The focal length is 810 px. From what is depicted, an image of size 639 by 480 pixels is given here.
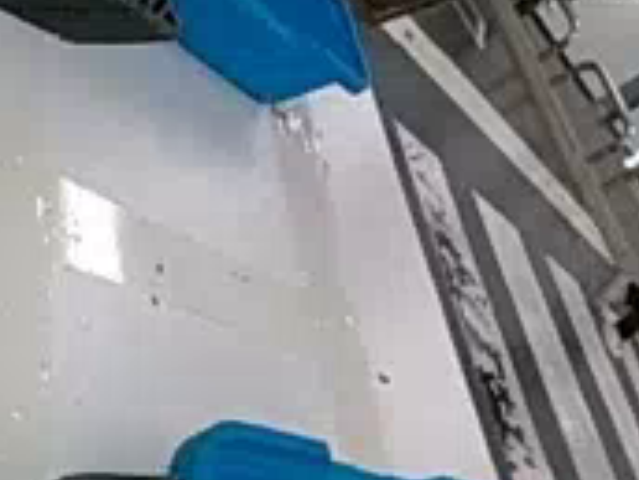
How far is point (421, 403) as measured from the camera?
0.58 meters

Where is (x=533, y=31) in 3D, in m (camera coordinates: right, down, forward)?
(2.181, -2.132, 8.015)

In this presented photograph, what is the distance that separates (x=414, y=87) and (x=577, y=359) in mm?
1681

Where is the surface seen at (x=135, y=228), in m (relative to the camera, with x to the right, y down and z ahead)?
(-0.089, -0.005, 0.428)

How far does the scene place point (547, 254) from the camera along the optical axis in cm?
480.0

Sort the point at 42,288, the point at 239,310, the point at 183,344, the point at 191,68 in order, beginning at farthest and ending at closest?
1. the point at 191,68
2. the point at 239,310
3. the point at 183,344
4. the point at 42,288

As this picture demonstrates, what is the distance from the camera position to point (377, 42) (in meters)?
4.01

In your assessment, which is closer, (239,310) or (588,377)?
(239,310)

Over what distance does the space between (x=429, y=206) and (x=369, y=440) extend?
9.558 feet

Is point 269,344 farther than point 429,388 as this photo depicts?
No

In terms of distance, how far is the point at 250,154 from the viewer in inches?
22.37

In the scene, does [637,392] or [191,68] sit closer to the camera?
[191,68]

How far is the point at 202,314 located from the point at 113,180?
81mm

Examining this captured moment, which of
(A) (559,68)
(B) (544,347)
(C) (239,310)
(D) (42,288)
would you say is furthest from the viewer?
(A) (559,68)

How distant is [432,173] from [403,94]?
0.52 meters

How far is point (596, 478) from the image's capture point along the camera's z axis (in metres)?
3.36

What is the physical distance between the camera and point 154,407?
1.225 feet

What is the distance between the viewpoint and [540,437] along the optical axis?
120.29 inches

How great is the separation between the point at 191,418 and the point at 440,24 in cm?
563.9

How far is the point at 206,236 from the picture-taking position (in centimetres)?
47.4

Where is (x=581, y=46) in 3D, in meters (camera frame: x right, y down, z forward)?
(2.640, -1.963, 7.845)

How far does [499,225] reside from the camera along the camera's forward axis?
4.20 metres

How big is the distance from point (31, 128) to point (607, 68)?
8.19 meters
